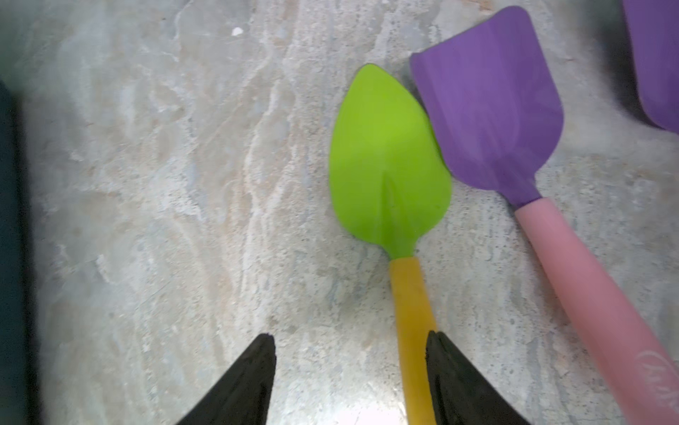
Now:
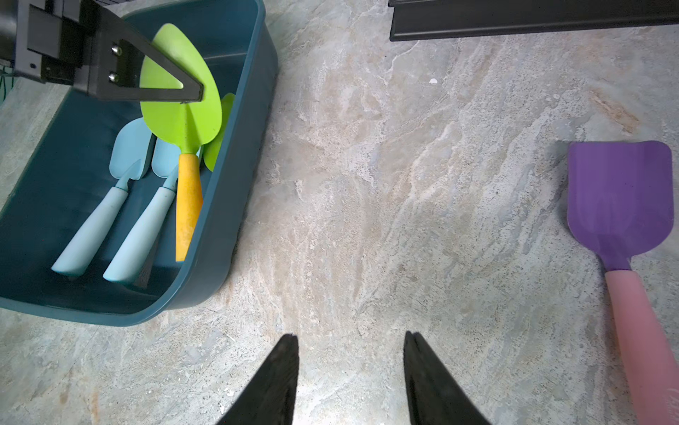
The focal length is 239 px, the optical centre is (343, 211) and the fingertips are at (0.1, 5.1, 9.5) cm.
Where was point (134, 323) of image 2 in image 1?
out of view
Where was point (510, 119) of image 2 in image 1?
[348, 48]
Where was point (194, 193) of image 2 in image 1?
out of view
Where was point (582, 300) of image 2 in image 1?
[497, 260]
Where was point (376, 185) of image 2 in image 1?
[205, 215]
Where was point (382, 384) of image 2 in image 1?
out of view
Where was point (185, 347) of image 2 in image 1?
out of view
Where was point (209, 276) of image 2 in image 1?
out of view
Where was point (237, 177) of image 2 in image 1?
out of view
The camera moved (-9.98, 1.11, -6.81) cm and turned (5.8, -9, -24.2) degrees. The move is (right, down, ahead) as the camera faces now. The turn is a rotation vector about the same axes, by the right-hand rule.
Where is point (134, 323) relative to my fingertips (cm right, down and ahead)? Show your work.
Match in image 1: out of view, so can't triangulate
Depth by eye ≈ 17.0 cm
Right of the camera ≈ -14.9 cm
Down from the camera ≈ 7.5 cm
From the fingertips = (right, down, depth) − fingertips = (-14.9, 7.5, 17.0) − (0.1, 5.1, 9.5) = (-15.0, 2.4, 7.5) cm
Between the fingers? no
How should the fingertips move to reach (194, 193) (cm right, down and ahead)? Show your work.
Match in image 1: out of view, so can't triangulate
Depth by eye ≈ 25.4 cm
Right of the camera ≈ -15.9 cm
Down from the camera ≈ -1.7 cm
From the fingertips = (right, down, depth) − fingertips = (-15.9, -1.7, 25.4) − (0.1, 5.1, 9.5) = (-16.0, -6.8, 15.9) cm
Between the fingers? no
